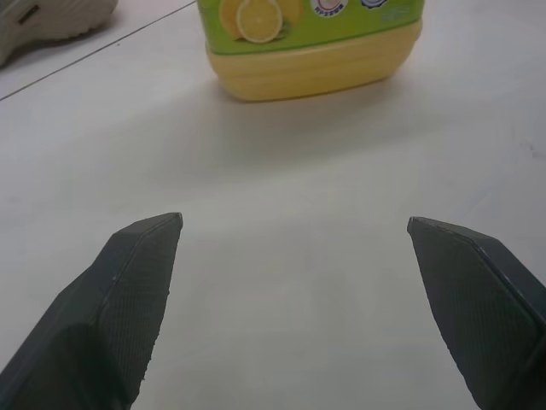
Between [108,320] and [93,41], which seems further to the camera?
[93,41]

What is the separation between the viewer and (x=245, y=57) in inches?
7.62

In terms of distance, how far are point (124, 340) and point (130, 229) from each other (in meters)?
0.026

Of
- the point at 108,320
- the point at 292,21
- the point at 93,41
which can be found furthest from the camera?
the point at 93,41

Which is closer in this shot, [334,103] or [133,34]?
[334,103]

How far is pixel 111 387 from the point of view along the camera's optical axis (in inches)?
2.40

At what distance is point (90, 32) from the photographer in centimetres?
33.5

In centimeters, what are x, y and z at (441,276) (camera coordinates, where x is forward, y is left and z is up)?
(8.3, -4.2, -1.7)

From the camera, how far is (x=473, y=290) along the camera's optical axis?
7.1 cm

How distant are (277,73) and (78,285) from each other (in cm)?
17.5

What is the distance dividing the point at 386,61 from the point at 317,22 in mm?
49

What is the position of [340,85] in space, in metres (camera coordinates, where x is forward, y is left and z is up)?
(0.214, -0.043, 0.076)

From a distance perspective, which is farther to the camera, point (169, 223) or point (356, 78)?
point (356, 78)

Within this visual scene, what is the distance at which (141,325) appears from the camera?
69 mm

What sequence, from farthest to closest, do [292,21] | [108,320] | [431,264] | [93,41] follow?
[93,41] → [292,21] → [431,264] → [108,320]

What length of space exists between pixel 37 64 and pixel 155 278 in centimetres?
33.6

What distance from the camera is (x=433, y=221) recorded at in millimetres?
92

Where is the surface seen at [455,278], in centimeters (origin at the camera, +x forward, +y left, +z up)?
(7.7, -4.2, -1.7)

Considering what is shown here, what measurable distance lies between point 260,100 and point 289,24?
53 millimetres

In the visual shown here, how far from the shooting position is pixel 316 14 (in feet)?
0.593

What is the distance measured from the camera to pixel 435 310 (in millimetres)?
84

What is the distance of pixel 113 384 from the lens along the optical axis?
0.201ft

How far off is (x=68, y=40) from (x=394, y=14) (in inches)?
12.33
